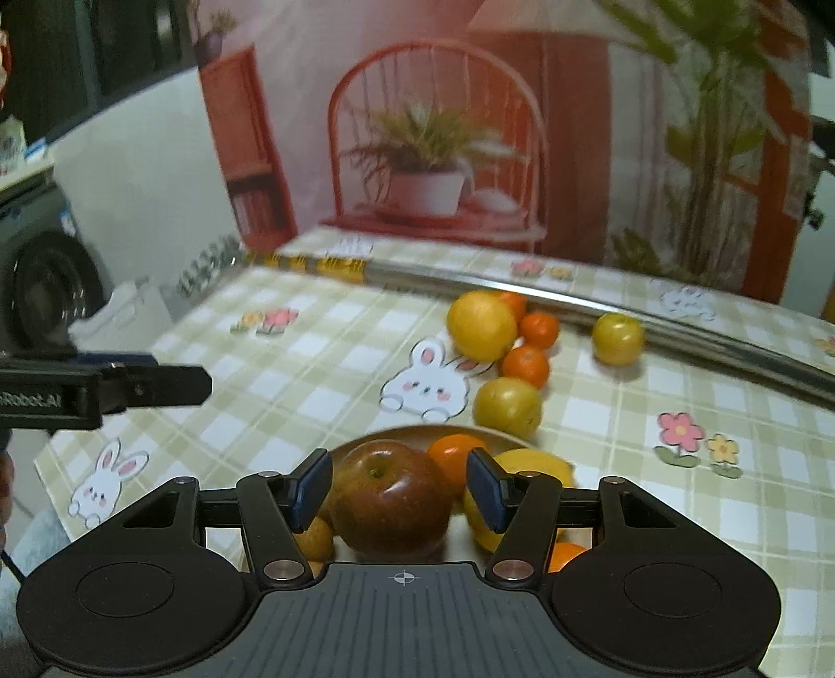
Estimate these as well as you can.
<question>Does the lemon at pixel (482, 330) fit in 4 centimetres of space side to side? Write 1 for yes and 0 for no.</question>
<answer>0</answer>
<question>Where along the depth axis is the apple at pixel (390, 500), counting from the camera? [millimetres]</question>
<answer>About 131 millimetres</answer>
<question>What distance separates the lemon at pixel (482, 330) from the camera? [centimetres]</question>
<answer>About 30.0 centimetres</answer>
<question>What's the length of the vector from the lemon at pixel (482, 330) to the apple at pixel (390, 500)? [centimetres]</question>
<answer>About 19.6 centimetres</answer>
